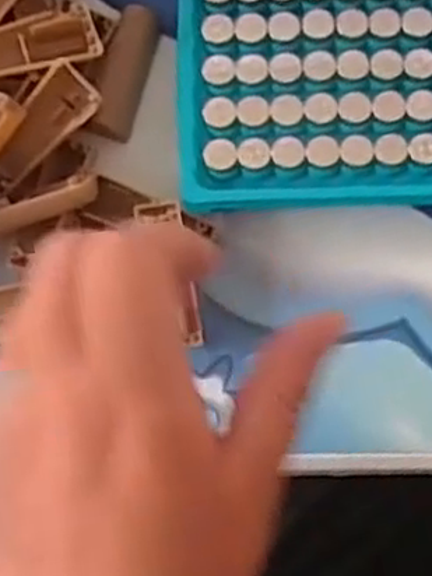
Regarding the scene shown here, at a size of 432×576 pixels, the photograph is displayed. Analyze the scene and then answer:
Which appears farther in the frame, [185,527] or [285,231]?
[285,231]

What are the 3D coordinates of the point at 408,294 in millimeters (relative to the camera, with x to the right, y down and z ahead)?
(68, 2, 333)

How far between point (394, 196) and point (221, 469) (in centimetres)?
14.2

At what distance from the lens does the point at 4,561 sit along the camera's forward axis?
0.24m

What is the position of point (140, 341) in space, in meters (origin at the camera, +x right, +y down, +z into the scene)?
(-0.018, 0.013, 0.223)

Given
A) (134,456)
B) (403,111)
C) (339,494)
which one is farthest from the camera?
(339,494)

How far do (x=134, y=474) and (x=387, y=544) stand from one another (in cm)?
17.6

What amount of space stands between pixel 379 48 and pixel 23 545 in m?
0.21

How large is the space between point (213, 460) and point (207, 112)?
144 mm

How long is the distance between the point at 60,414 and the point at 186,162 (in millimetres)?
130

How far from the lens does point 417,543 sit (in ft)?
1.18

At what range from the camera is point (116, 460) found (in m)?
0.22

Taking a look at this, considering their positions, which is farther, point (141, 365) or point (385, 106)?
point (385, 106)

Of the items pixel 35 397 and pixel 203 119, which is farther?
pixel 203 119

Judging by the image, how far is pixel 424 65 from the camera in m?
0.33

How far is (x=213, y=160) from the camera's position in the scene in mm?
326

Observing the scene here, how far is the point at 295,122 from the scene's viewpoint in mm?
331

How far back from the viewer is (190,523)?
22.4 centimetres

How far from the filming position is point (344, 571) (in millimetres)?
360

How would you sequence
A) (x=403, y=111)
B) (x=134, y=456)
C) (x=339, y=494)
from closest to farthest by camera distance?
1. (x=134, y=456)
2. (x=403, y=111)
3. (x=339, y=494)

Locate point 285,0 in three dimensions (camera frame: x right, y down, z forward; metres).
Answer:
(0.025, -0.102, 0.343)

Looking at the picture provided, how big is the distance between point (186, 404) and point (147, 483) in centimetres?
2.1

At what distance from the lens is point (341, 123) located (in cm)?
33.0
